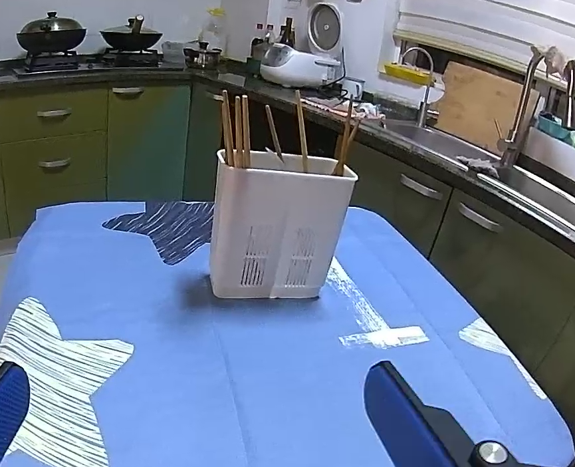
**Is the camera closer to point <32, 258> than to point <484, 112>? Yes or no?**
yes

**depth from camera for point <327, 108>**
about 1.30 m

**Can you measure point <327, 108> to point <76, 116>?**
about 1.00 m

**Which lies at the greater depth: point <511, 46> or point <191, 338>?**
point <511, 46>

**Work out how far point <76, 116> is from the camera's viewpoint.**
about 1.46 m

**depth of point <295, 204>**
about 0.42 m

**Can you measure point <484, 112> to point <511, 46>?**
about 0.31 m

